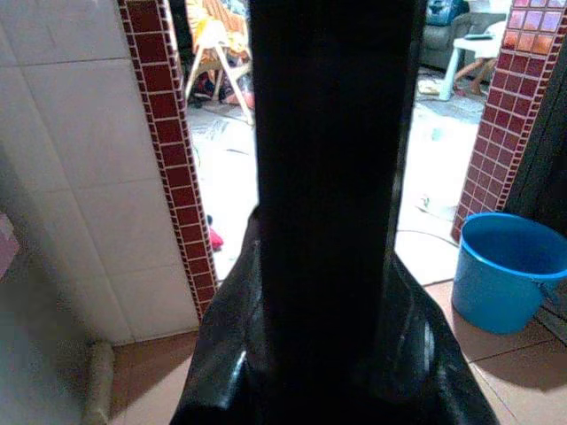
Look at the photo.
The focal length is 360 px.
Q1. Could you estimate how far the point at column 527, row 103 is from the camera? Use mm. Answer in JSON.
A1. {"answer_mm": 930}

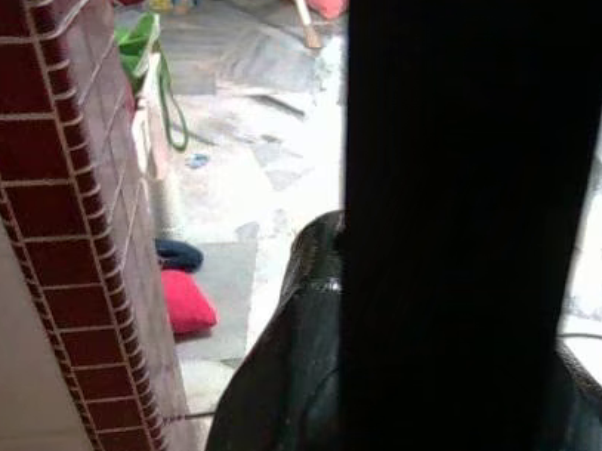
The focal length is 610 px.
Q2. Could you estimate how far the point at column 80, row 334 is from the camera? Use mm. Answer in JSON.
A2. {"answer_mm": 542}

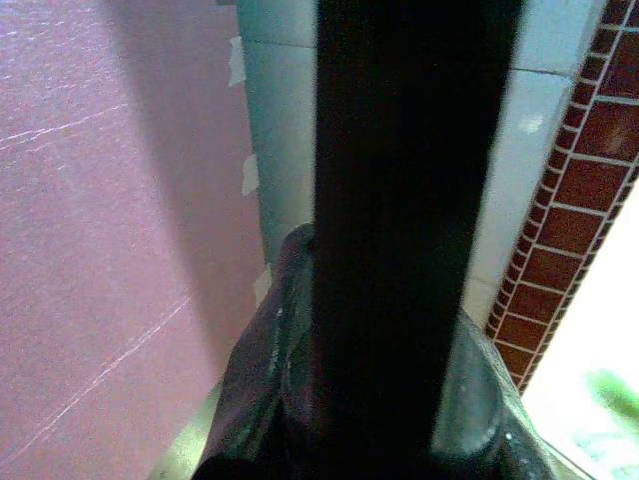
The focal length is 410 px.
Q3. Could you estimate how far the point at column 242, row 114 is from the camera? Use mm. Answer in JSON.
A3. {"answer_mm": 366}

